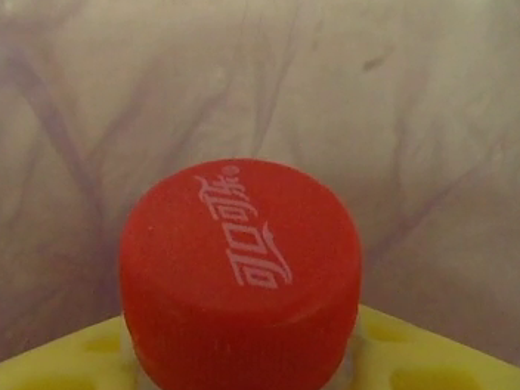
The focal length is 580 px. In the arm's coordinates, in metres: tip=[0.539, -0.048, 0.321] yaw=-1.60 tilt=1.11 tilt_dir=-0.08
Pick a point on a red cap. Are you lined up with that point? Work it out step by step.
Red cap: pixel (241, 250)
Where the gripper would land if it went straight down: (241, 340)
Gap right in the picture ≈ -0.004 m
Gap up in the picture ≈ -0.001 m
Picture right, in the arm's axes = (cos(yaw), sin(yaw)) = (cos(-1.60), sin(-1.60)) = (-0.029, -1.000)
Picture up, in the arm's axes = (-sin(yaw), cos(yaw)) = (1.000, -0.029)
Move = gap right × picture right + gap up × picture up = -0.004 × (-0.029, -1.000) + (-0.001) × (1.000, -0.029) = (-0.001, 0.004) m
Goal = tip + move = (0.539, -0.048) + (-0.001, 0.004) = (0.538, -0.044) m
Length of the move = √((-0.001)² + 0.004²) = 0.004 m
Lined up (within 0.02 m)? 0.004 < 0.02, so yes
